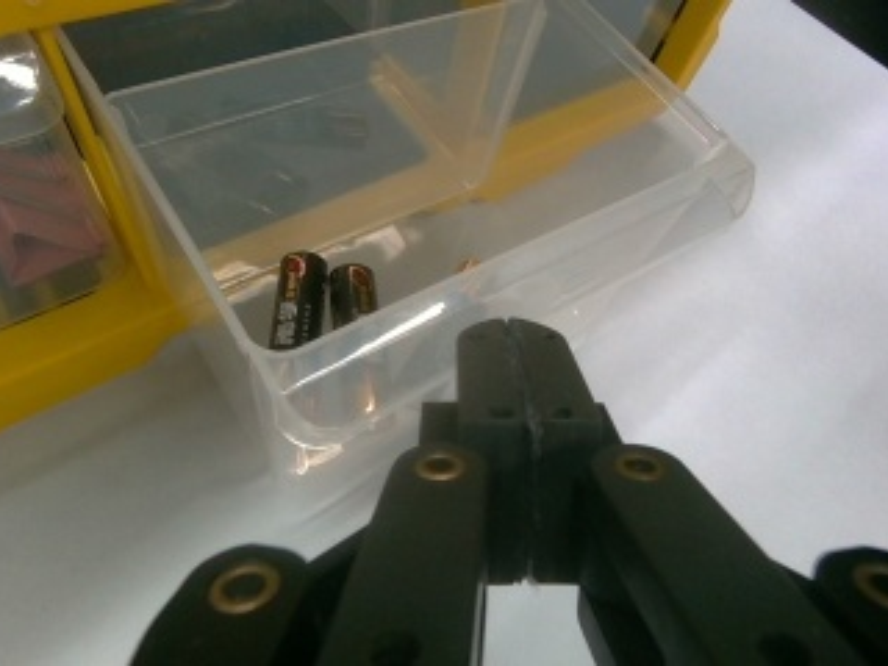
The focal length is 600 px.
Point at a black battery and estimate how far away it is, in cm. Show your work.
Position in the image: (351, 278)
Edge pixels: (331, 295), (376, 295)
Size in the image = 376 - 331 = 45 px
True size: about 1.4 cm
Depth = focal length * true size / size in the image = 600 * 1.4 / 45 = 18.7 cm
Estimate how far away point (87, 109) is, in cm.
12.4
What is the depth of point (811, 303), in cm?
26.2
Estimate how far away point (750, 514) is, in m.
0.206
